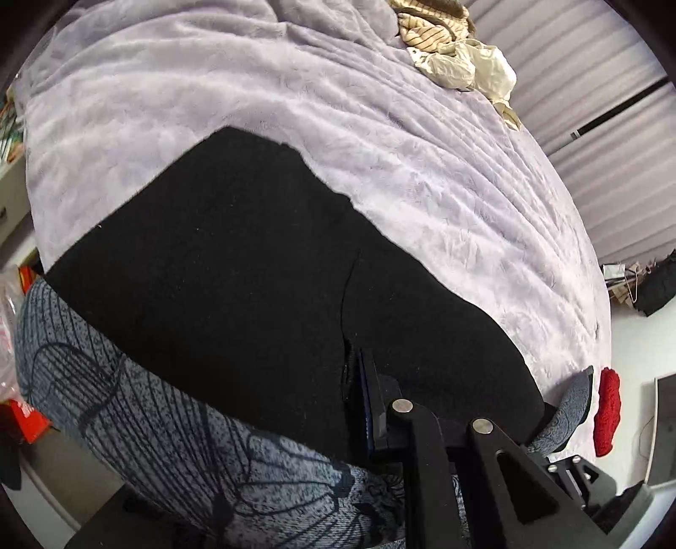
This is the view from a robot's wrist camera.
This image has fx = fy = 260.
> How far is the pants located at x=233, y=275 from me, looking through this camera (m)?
~0.125 m
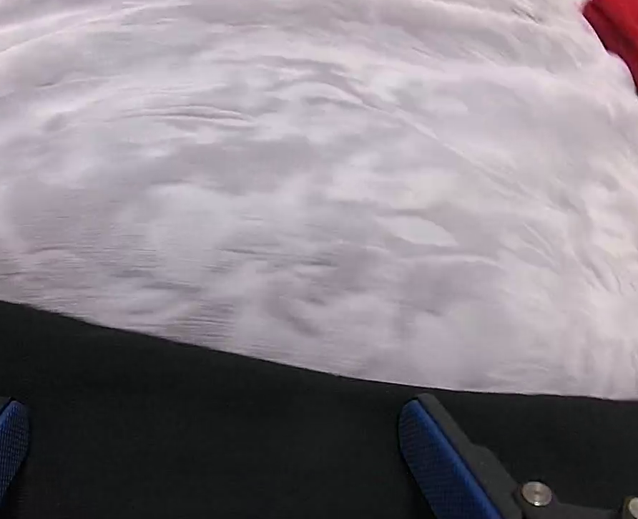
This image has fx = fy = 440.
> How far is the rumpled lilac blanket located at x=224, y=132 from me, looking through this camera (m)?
~0.169 m
